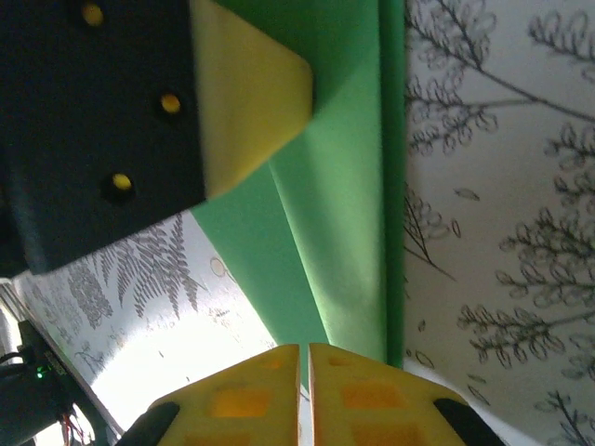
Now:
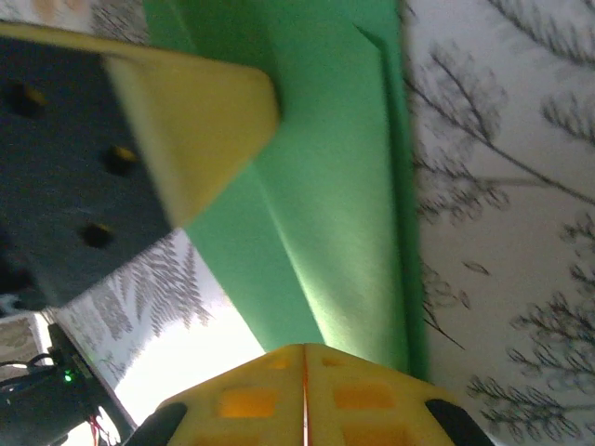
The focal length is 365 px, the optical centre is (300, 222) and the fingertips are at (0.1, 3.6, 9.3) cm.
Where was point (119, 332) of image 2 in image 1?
[98, 318]
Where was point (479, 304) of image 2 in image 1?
[469, 231]
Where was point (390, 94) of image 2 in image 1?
[384, 32]
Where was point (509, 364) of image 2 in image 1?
[498, 289]
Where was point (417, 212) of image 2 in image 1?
[411, 146]
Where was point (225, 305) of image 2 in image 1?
[214, 271]
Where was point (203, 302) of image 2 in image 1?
[190, 271]
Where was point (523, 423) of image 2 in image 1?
[511, 346]
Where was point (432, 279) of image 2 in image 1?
[424, 211]
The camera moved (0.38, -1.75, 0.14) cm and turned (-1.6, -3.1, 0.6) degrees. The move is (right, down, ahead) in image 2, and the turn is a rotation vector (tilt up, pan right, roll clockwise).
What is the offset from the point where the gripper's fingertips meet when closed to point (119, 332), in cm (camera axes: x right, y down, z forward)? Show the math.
In image 1: (98, 318)
Lens distortion: small
Corrected for the turn = (98, 318) rotated by (1.6, 3.1, -0.6) degrees = (125, 307)
Disparity in y = 307 − 332 = -25 px
Pixels from centre = 307 − 222 = 85 px
Depth = (focal length × move down − pixels from centre × move ahead) ÷ disparity = (365 × (-1.75) − 85 × 0.14) ÷ (-25) = (-638.75 − 11.9) ÷ (-25) = -650.65 ÷ (-25) = 26.0 cm
Right of the camera ≈ -13.1 cm
Down from the camera ≈ 7.9 cm
Offset = (right, down, depth) − fingertips = (-13.1, 7.9, 26.0) − (0.1, 3.6, 9.3) = (-13.2, 4.3, 16.7) cm
Between the fingers? no
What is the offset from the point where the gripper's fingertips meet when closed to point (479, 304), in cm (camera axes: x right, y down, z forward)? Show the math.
In image 1: (469, 231)
Lens distortion: small
Corrected for the turn = (469, 231) rotated by (1.6, 3.1, -0.6) degrees = (494, 219)
Disparity in y = 219 − 304 = -85 px
Pixels from centre = 219 − 222 = -3 px
Depth = (focal length × move down − pixels from centre × move ahead) ÷ disparity = (365 × (-1.75) − (-3) × 0.14) ÷ (-85) = (-638.75 − (-0.42)) ÷ (-85) = -638.33 ÷ (-85) = 7.5 cm
Right of the camera = (x − centre x) × depth ÷ focal length = (479 − 300) × 7.5 ÷ 365 = 3.7 cm
Down from the camera = (y − centre y) × depth ÷ focal length = (304 − 222) × 7.5 ÷ 365 = 1.7 cm
Offset = (right, down, depth) − fingertips = (3.7, 1.7, 7.5) − (0.1, 3.6, 9.3) = (3.6, -1.9, -1.8) cm
Between the fingers? no
